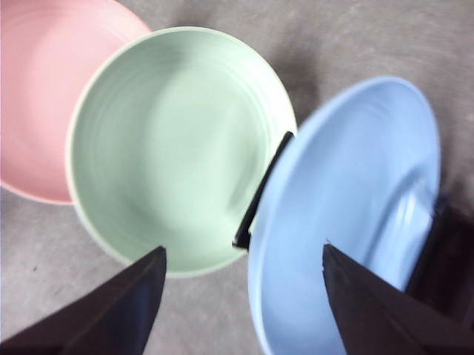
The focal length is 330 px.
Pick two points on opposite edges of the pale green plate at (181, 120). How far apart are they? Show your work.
True size: about 18.9 cm
Edge pixels: (123, 261), (223, 33)
Size in pixels = sqrt((223 - 123)^2 + (261 - 33)^2) = 249 px
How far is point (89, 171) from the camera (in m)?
0.23
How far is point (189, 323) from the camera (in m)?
0.33
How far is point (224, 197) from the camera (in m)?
0.31
